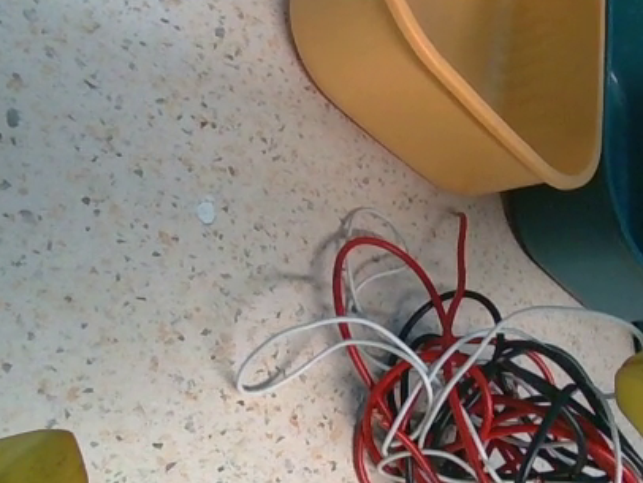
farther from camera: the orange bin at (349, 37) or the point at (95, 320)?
The orange bin at (349, 37).
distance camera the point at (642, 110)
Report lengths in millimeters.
Around 473 mm.
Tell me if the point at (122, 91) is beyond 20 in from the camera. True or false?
false
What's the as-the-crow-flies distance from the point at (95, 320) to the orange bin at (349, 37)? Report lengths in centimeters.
Looks like 13.0 cm.
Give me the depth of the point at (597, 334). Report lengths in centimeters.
About 38.7 cm.
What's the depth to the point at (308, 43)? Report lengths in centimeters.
Looks like 24.4 cm.
